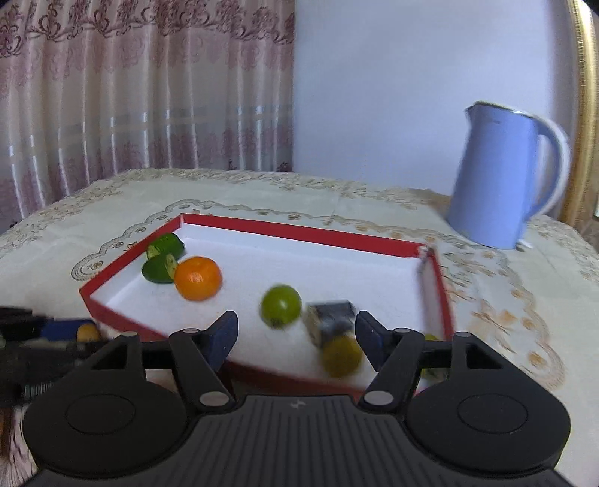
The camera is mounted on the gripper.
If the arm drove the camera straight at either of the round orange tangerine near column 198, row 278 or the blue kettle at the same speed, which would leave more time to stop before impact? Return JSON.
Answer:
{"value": "the blue kettle"}
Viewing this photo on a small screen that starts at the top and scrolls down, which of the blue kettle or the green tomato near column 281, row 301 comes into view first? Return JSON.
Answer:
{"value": "the blue kettle"}
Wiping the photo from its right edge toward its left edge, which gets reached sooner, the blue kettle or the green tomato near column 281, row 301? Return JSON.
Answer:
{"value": "the blue kettle"}
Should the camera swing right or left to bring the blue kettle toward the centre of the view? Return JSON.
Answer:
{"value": "right"}
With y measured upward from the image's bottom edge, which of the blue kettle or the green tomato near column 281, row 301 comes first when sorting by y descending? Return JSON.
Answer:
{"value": "the blue kettle"}
